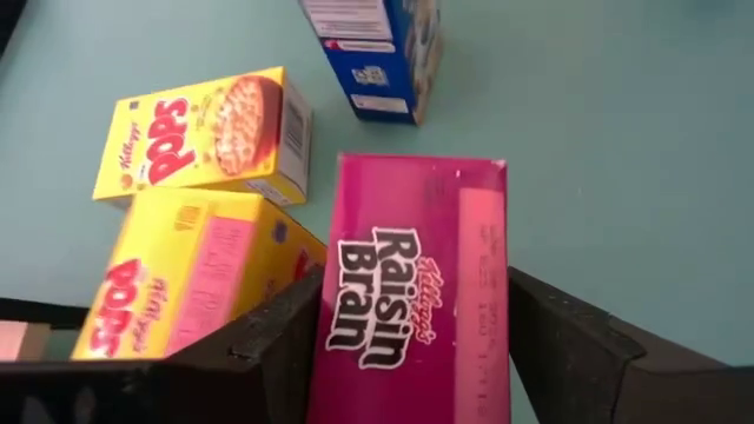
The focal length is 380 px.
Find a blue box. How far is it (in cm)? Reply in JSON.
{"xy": [378, 34], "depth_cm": 17.5}
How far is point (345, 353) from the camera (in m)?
0.081
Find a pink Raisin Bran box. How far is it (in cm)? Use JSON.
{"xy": [412, 351], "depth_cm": 8.0}
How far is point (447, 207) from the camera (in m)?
0.089
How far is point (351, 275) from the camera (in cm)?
8.6
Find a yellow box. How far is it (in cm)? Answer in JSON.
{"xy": [213, 134], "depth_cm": 21.7}
